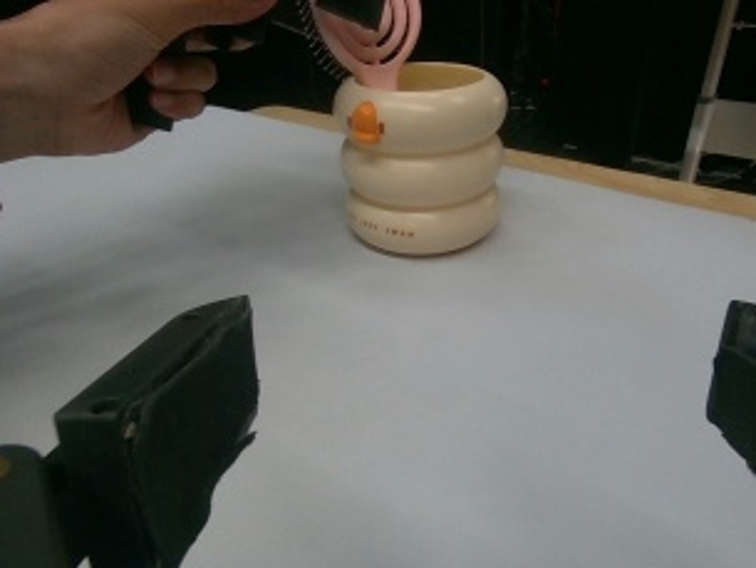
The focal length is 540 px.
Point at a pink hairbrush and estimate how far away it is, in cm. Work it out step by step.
Location: (373, 50)
Edge pixels: (325, 44), (412, 44)
Size in pixels = 412 − 325 = 87 px
Physical size ≈ 5.1 cm
Distance = focal length × physical size ÷ size in pixels = 540 × 5.1 ÷ 87 = 31.7 cm
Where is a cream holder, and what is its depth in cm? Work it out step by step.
Location: (422, 152)
Edge pixels: (340, 158), (501, 158)
Size in pixels = 501 − 340 = 161 px
Physical size ≈ 9.6 cm
Distance = focal length × physical size ÷ size in pixels = 540 × 9.6 ÷ 161 = 32.2 cm
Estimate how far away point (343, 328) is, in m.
0.281
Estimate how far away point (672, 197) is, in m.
0.450
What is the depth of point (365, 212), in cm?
33.1
